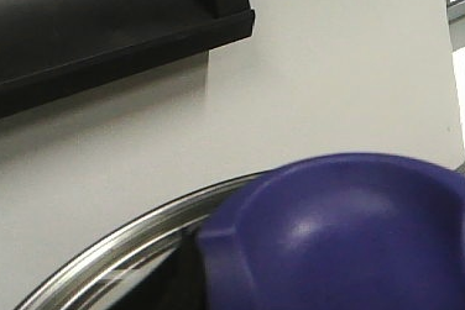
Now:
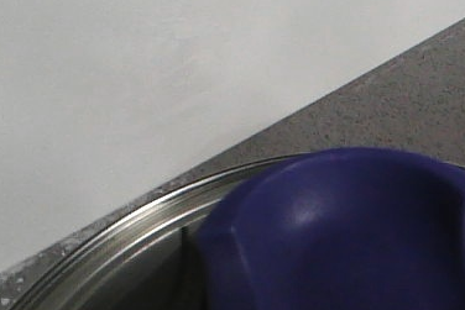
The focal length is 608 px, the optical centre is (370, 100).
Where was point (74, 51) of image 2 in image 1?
out of view
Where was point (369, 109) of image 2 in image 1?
out of view
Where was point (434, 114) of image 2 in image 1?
hidden
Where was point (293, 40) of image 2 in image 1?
hidden
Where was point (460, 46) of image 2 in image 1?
hidden
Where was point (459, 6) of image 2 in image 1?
hidden
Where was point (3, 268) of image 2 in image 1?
out of view
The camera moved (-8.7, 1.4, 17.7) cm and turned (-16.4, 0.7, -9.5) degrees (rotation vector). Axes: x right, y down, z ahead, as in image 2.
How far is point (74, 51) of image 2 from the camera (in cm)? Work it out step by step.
In image 1: out of view, so can't triangulate
Depth by eye ~ 34.2 cm
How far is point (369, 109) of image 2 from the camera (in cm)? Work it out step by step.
In image 1: out of view, so can't triangulate
Depth by eye ~ 49.5 cm
